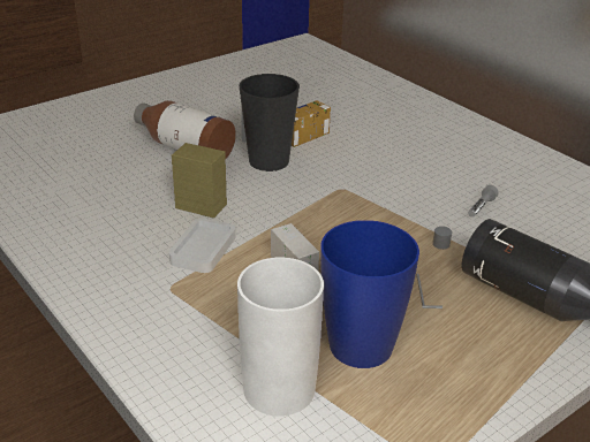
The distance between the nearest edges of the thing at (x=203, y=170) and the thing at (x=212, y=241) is 0.02 meters.
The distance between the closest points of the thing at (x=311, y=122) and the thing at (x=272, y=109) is 0.02 meters.
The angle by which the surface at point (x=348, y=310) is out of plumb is 5 deg.
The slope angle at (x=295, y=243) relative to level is 1 deg.
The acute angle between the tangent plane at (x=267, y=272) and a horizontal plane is 90 deg.
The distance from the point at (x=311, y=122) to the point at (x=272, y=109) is 0.13 meters.
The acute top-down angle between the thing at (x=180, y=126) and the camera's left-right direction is 34 deg.
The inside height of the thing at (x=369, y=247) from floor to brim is 0.11 meters.
